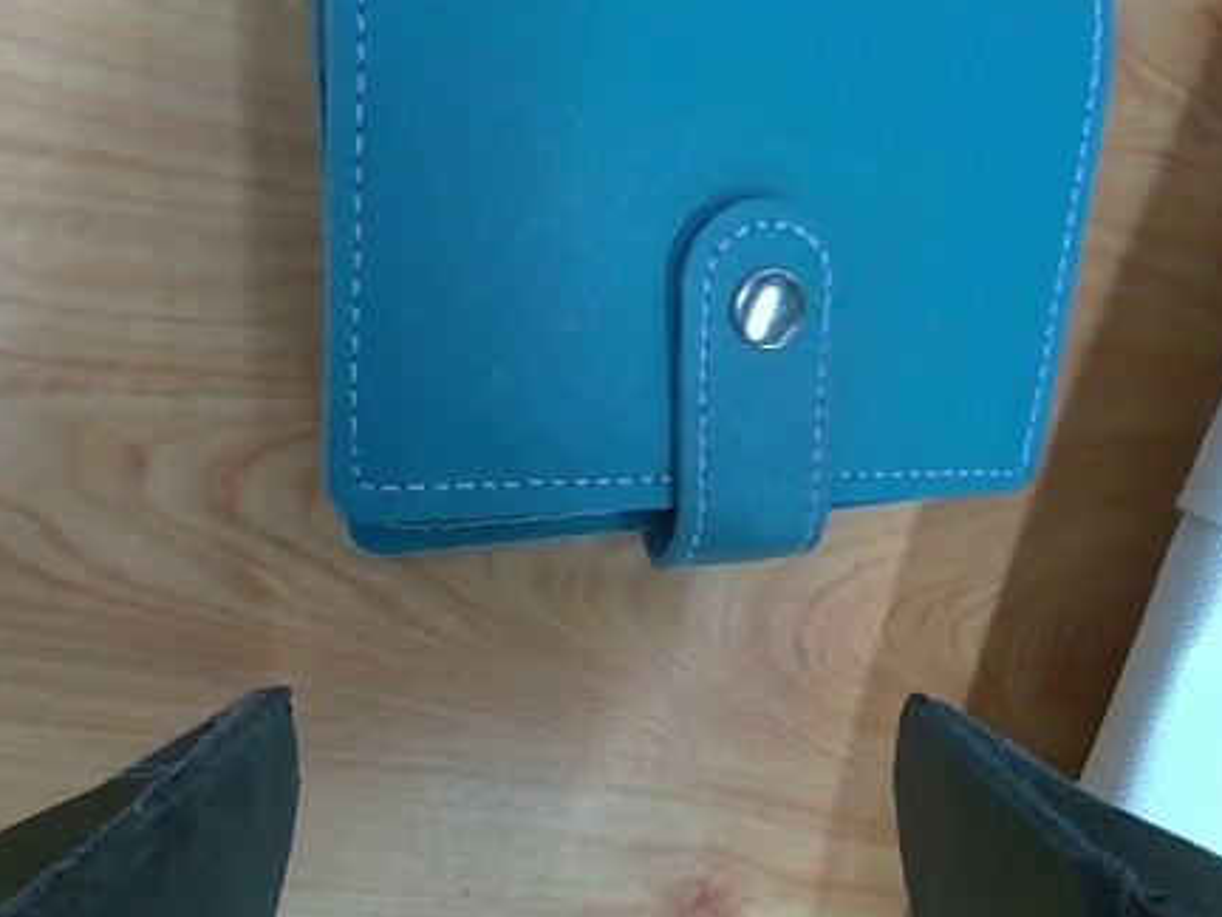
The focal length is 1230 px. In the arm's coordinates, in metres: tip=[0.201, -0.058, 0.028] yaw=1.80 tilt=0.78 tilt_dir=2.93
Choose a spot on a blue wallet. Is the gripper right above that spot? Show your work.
Blue wallet: at (708, 219)
Going straight down, the gripper lands at: (530, 663)
Error right in the picture: about 0.015 m
Error up in the picture: about 0.058 m
Picture right, in the arm's axes = (cos(yaw), sin(yaw)) = (cos(1.80), sin(1.80)) = (-0.227, 0.974)
Picture up, in the arm's axes = (-sin(yaw), cos(yaw)) = (-0.974, -0.227)
Move = error right * picture right + error up * picture up = 0.015 * (-0.227, 0.974) + 0.058 * (-0.974, -0.227) = (-0.060, 0.001) m
New position = tip + move = (0.201, -0.058) + (-0.060, 0.001) = (0.141, -0.057) m
Length of the move = sqrt((-0.060)^2 + 0.001^2) = 0.060 m
Lined up (within 0.02 m)? 0.060 >= 0.02, so no
